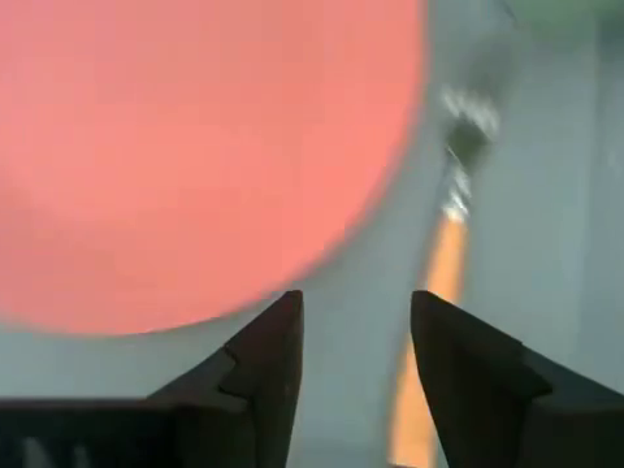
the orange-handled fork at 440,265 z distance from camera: 18.4 centimeters
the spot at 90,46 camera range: 17.3 centimeters
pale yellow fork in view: no
